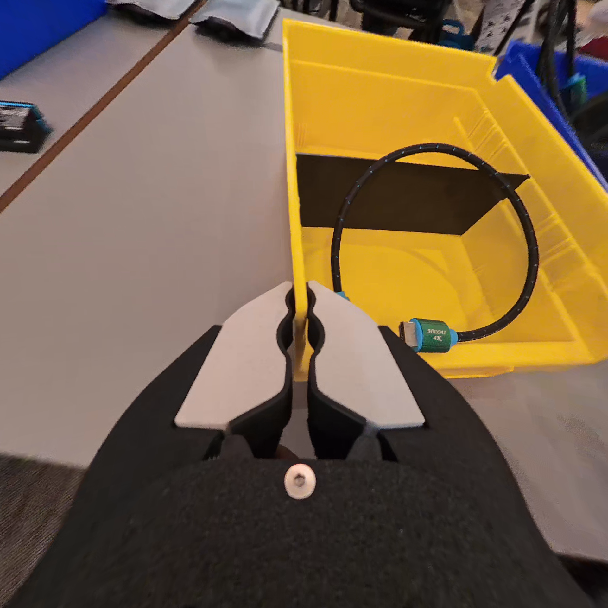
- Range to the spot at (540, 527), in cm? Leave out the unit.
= 16.8
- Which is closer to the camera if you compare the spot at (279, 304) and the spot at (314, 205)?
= spot at (279, 304)
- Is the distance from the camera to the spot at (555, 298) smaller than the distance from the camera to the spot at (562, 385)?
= yes
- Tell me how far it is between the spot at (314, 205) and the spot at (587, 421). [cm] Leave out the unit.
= 28.5
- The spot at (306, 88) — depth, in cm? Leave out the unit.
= 25.7
